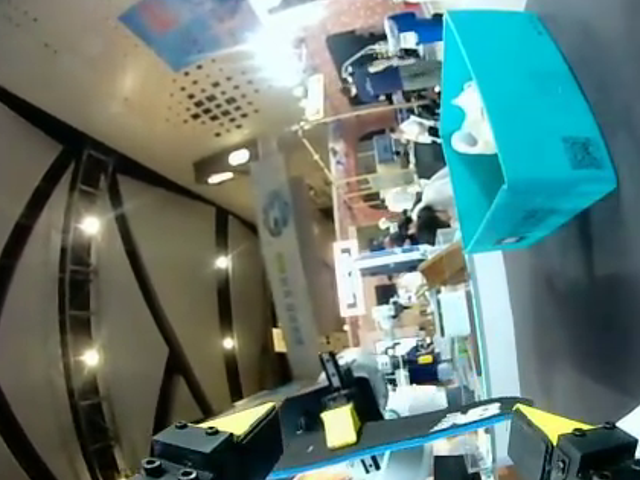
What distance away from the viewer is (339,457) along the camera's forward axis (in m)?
0.173

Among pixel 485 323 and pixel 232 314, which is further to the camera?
pixel 232 314

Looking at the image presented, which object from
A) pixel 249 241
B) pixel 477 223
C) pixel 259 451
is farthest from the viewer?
pixel 249 241

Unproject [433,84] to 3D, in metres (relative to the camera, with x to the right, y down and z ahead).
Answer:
(1.157, -1.812, 3.180)

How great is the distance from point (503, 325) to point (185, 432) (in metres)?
1.334

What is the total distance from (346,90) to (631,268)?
260.56 inches

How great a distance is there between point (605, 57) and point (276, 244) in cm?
691.7

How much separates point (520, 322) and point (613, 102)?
612 mm

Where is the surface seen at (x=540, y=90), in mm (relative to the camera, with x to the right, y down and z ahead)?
(236, -189, 279)

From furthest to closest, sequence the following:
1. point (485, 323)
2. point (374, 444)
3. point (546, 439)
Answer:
point (485, 323)
point (374, 444)
point (546, 439)

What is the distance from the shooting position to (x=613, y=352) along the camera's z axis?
252 mm

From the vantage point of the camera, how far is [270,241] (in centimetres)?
702.9

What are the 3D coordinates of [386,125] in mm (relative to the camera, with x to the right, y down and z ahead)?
(1260, -2412, 6309)

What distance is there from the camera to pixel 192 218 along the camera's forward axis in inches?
263.97

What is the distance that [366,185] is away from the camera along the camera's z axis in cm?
677.7

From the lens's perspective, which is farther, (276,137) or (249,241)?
(249,241)

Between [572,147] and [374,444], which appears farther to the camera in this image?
[572,147]

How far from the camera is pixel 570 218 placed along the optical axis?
1.157ft

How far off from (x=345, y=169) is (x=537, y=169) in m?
6.756

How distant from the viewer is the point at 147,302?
5.008 metres

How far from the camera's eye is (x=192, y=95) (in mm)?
5775

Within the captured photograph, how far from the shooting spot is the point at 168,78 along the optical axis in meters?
5.206

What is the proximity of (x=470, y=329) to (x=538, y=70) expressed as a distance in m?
1.209
